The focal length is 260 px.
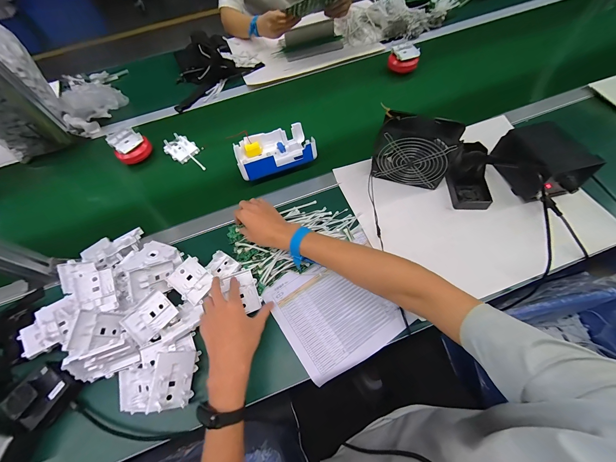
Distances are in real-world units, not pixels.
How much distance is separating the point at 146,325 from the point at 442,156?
61.4 centimetres

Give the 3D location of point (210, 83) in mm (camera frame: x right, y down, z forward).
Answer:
(-315, -473, 836)

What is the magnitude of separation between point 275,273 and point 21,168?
0.792 metres

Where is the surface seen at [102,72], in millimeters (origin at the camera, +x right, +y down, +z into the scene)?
(-680, -524, 857)

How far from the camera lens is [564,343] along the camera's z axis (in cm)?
26.3

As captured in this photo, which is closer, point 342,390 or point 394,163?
point 394,163

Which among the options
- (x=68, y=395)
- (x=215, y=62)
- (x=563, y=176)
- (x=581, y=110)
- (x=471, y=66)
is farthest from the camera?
(x=471, y=66)

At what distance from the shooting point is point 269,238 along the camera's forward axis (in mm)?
469

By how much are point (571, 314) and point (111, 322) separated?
1.085 metres

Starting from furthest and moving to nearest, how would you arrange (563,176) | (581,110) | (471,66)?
1. (471,66)
2. (581,110)
3. (563,176)

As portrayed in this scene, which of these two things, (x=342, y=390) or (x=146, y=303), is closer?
(x=146, y=303)

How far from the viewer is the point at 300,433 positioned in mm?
607

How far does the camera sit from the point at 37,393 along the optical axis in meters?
0.411

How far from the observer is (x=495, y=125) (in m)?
0.656

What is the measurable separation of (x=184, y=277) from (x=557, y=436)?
527 mm

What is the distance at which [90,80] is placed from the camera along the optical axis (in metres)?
0.842

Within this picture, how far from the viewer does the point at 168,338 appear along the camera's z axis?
445 mm

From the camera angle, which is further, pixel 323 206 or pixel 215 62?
pixel 215 62

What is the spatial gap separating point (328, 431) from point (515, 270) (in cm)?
55.9

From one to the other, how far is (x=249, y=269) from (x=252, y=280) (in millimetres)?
24

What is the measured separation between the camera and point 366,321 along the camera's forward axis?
0.469 m

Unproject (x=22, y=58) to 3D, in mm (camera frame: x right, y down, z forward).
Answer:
(-686, -415, 624)

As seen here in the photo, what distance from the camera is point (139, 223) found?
1.034 meters
